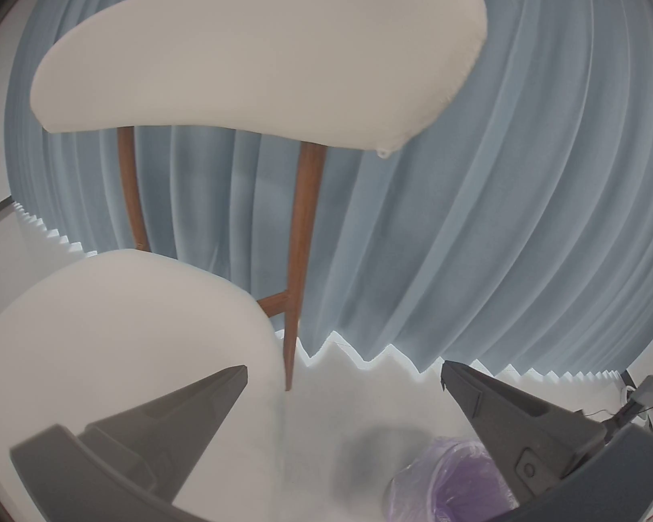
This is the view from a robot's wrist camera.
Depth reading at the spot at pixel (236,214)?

Estimated at 41.5 cm.

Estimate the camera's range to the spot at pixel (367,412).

The camera is 52.0 cm from the spot at pixel (367,412).

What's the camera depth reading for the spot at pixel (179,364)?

Roughly 15.5 cm.

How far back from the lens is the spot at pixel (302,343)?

Approximately 63.2 cm.

